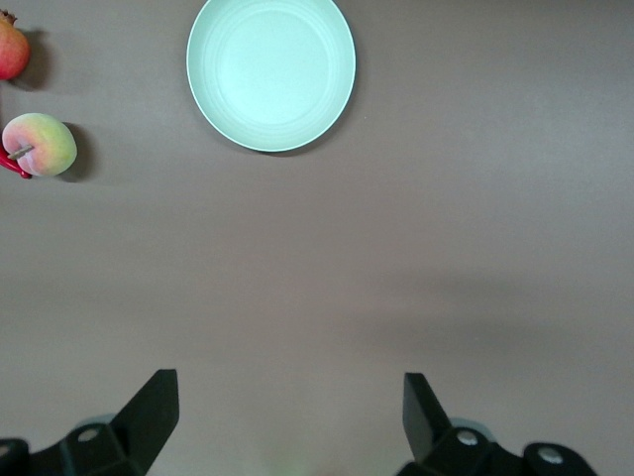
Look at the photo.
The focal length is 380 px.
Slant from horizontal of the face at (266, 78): 1 deg
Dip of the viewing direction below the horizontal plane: 81 deg
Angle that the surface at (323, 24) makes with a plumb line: 68 deg
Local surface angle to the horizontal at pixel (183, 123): 0 deg
